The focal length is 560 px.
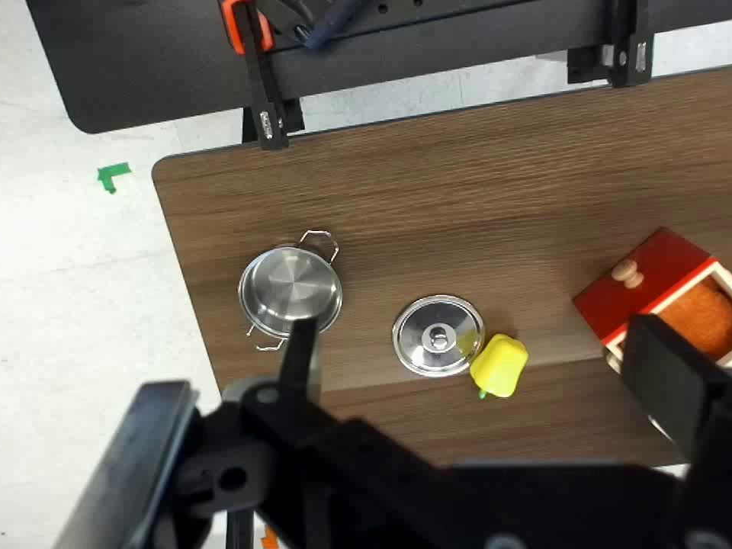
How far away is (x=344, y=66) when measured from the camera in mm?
438

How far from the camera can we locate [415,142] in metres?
0.52

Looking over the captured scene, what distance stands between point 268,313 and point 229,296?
1.81 inches

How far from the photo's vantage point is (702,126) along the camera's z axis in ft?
1.63

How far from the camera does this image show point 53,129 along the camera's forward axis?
125.4cm

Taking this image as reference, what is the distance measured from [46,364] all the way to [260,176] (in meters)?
1.24

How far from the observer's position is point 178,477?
97 mm

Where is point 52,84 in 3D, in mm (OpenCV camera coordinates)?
(-669, -406, 1216)

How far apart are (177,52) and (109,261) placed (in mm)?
1063

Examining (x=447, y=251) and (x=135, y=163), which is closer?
(x=447, y=251)

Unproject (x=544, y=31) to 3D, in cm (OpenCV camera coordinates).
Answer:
(13.8, -18.8, 43.1)

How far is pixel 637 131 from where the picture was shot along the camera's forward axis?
1.656 feet

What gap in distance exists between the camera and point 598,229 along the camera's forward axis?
54.3cm

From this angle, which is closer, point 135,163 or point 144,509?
point 144,509

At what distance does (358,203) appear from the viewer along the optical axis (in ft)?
1.77

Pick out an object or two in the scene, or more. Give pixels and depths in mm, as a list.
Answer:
- yellow bell pepper (499, 365): 578 mm
- drawer (646, 284): 510 mm
- silver pot (292, 286): 573 mm

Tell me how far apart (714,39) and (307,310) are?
108.0 cm

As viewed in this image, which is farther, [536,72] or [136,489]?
[536,72]
